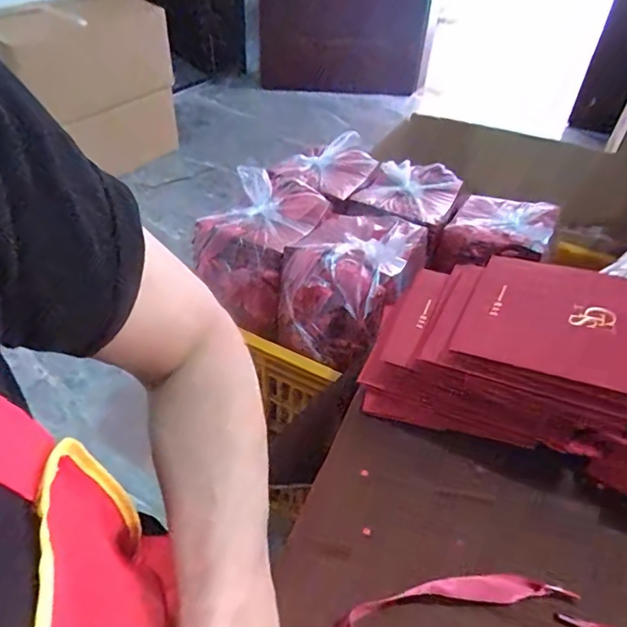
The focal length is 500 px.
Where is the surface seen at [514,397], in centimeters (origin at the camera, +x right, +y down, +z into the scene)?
(14.2, 5.9, 35.5)

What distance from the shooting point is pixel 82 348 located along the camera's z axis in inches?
9.47

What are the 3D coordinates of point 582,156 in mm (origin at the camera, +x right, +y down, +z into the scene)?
(631, -368, 1182)

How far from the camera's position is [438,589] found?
317 millimetres

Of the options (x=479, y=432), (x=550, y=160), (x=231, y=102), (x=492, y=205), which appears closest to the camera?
(x=479, y=432)

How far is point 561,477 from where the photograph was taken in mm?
377

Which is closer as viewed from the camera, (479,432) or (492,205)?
(479,432)

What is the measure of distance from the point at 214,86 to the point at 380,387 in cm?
259.6

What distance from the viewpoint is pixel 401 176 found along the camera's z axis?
2.657ft

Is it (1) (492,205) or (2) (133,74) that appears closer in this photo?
(1) (492,205)

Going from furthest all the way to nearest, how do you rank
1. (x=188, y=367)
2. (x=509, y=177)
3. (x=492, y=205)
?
(x=509, y=177) → (x=492, y=205) → (x=188, y=367)

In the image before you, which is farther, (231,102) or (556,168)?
(231,102)

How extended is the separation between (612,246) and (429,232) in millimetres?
360

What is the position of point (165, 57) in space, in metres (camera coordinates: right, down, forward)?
(-0.515, -0.893, 1.752)

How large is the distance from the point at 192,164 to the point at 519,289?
1.728 meters

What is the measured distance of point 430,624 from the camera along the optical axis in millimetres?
304

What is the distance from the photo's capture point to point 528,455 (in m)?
0.388

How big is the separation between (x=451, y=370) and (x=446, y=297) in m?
0.111

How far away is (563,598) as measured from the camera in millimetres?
316

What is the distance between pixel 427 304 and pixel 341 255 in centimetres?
14.5

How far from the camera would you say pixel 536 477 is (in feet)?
1.238

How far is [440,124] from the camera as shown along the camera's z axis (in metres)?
1.246

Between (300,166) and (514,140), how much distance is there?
63.8cm
